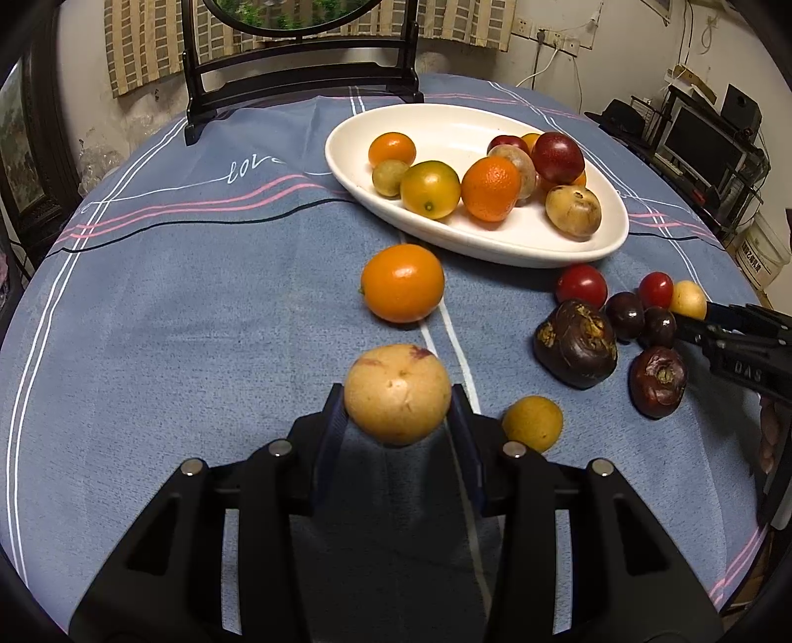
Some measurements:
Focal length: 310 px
**What gripper opening do I need for the orange at x=402, y=282 (cm)? Answer in JSON.**
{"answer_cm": 3.7}

**i need the depth for the small yellow fruit at x=534, y=418
Use cm. Answer in JSON.**
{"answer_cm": 10.4}

